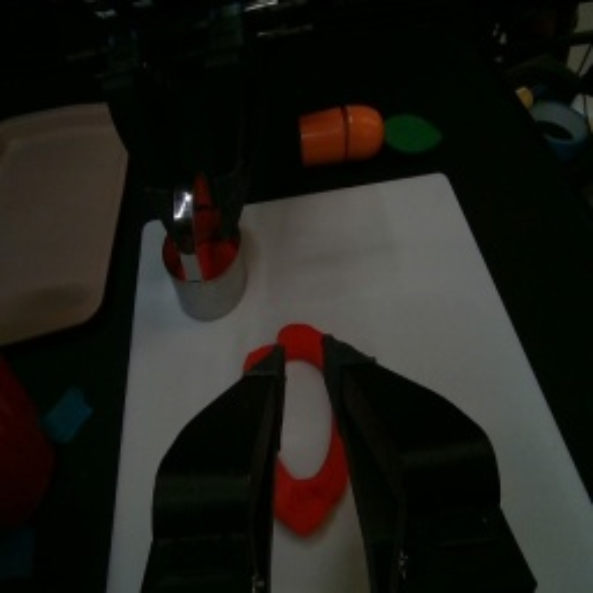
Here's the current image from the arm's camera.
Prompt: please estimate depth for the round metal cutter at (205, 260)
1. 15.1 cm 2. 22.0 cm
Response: 2

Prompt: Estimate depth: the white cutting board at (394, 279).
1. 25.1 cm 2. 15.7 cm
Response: 1

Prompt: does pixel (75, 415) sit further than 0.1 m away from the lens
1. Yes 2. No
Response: 1

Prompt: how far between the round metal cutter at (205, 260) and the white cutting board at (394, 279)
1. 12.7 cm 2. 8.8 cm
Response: 1

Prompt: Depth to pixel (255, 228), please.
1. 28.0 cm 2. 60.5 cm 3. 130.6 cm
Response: 1

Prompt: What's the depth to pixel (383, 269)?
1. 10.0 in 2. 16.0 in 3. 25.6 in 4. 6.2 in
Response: 1

